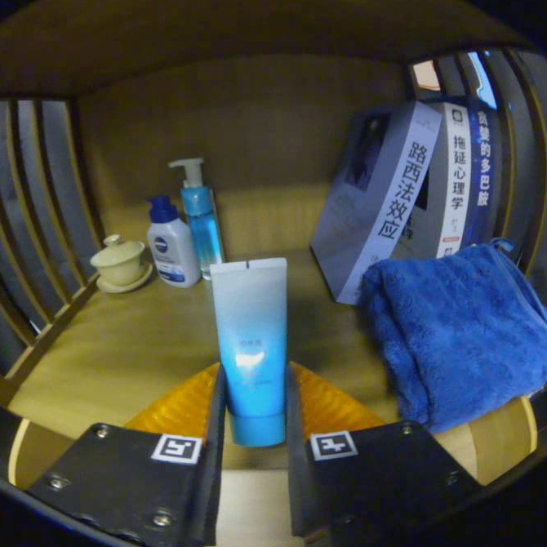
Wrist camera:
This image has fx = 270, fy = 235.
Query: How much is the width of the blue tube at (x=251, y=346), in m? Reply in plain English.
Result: From the image, the width of the blue tube at (x=251, y=346) is estimated at 0.033 meters.
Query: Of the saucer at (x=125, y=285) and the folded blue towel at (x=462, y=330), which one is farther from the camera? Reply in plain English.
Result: Looking at the folded blue towel at (x=462, y=330) and the saucer at (x=125, y=285), the one further back is the saucer.
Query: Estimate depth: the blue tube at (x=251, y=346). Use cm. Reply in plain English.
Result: The depth of the blue tube at (x=251, y=346) is 12.4 centimeters.
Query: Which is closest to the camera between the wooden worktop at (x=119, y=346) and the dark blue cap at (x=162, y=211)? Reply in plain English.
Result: Out of the wooden worktop at (x=119, y=346) and the dark blue cap at (x=162, y=211), closest to the camera is the wooden worktop.
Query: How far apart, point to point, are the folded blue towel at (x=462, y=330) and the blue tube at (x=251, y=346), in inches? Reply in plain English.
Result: In the real scene, the folded blue towel at (x=462, y=330) and the blue tube at (x=251, y=346) are separated by 5.9 inches, point to point.
